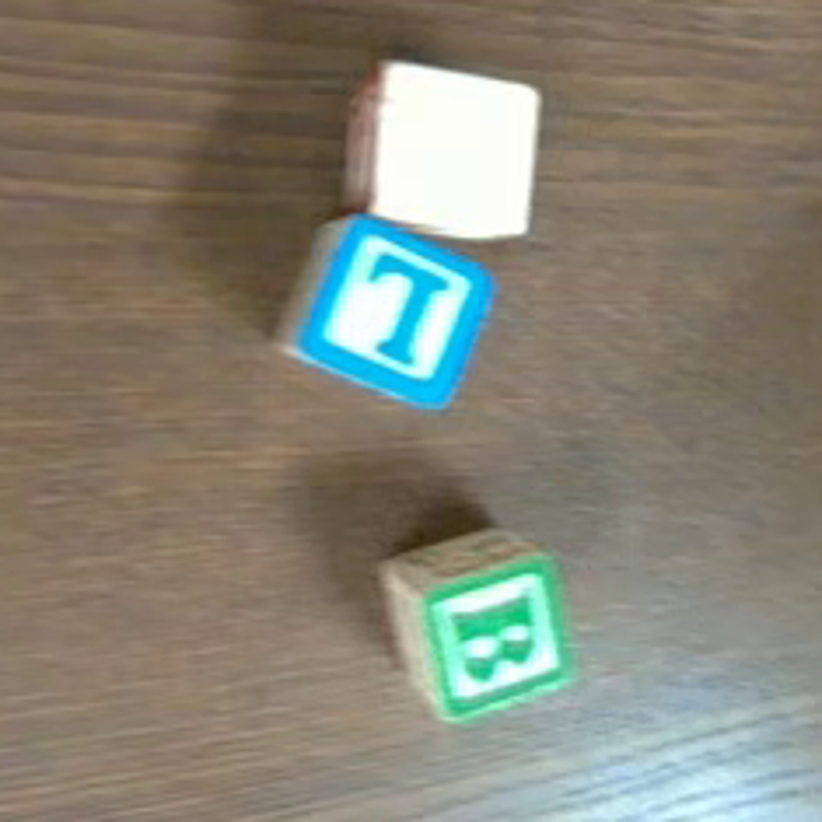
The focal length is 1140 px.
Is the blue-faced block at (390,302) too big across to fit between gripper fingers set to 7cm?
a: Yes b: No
b
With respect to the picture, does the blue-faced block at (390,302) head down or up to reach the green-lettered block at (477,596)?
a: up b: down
b
